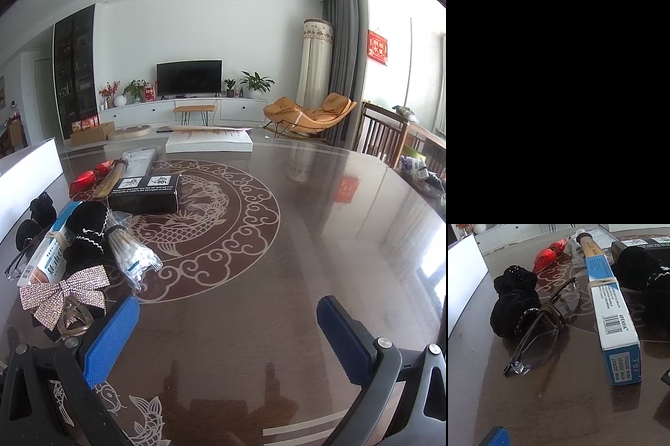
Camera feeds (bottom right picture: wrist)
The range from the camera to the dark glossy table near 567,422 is 5.2 in.
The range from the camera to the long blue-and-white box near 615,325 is 5.0 in.
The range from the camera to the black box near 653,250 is 9.2 in.
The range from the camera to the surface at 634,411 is 4.8 in.
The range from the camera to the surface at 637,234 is 15.5 in.
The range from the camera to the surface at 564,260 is 13.8 in.
